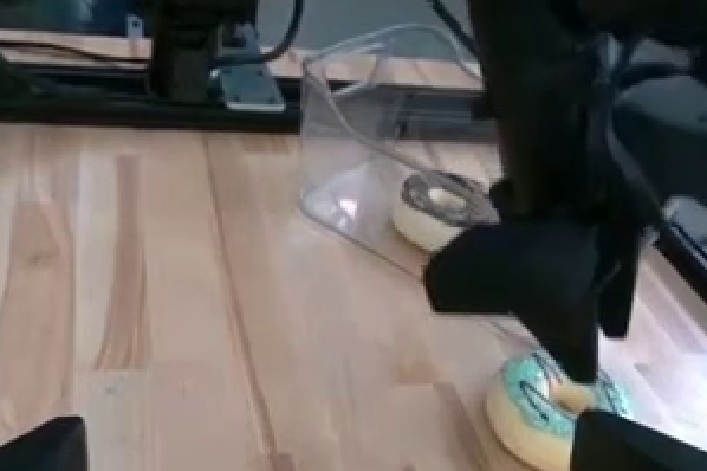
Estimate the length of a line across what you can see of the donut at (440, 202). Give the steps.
Actual size ≈ 6.4 cm
Edges: (395, 227), (478, 186)
Size in the image = sqrt((478 - 395)^2 + (227 - 186)^2) = 93 px
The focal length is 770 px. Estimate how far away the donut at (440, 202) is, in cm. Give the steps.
Depth = focal length * actual size / size in the image = 770 * 6.4 / 93 = 53.0 cm
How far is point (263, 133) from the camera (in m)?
0.665
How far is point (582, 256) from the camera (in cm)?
30.5
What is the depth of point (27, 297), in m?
0.466
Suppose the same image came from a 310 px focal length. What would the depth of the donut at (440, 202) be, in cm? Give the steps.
Depth = focal length * actual size / size in the image = 310 * 6.4 / 93 = 21.3 cm
